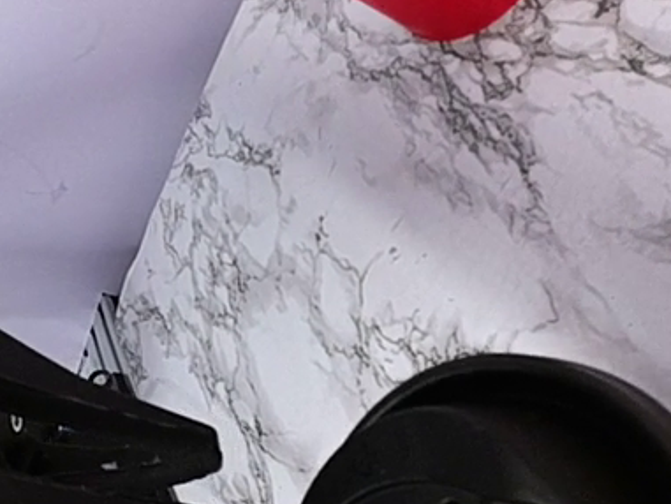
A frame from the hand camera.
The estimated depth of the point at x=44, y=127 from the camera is 51 centimeters.
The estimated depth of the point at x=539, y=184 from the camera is 23 centimeters.
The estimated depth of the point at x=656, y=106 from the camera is 19 centimeters.
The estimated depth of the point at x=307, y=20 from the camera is 40 centimeters.
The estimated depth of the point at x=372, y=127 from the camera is 31 centimeters.
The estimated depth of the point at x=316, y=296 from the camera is 32 centimeters.
